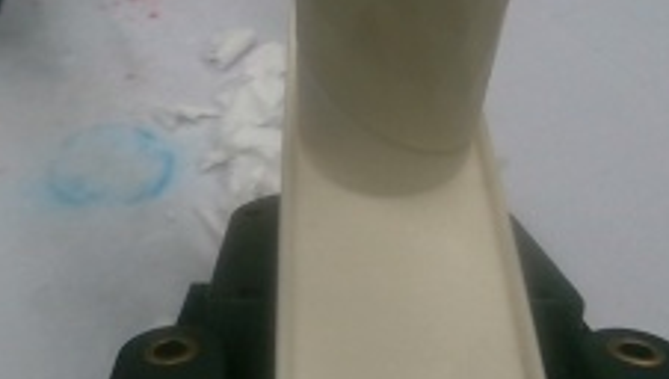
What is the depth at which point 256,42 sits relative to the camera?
0.309m

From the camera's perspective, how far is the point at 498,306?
0.079 meters

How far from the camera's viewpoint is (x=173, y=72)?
0.292 m

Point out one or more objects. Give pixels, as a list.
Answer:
- handle (415, 10)

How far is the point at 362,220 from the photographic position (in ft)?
0.287

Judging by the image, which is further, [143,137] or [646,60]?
[646,60]

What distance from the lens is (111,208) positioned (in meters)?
0.240

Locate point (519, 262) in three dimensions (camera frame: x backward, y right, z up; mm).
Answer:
(-83, 24, -9)

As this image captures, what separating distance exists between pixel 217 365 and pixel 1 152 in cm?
22.3

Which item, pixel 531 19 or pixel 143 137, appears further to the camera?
pixel 531 19

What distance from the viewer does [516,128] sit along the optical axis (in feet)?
0.947

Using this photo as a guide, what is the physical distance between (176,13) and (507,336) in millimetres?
282

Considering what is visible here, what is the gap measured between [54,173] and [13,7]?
0.371ft

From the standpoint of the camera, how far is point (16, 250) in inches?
8.86

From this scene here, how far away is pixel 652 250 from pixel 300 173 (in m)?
0.206

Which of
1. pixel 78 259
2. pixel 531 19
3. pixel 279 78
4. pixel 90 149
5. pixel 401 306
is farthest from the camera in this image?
pixel 531 19

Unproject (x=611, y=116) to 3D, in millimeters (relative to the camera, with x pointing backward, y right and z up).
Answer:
(-299, 126, 33)

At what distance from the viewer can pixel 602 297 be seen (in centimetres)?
23.5
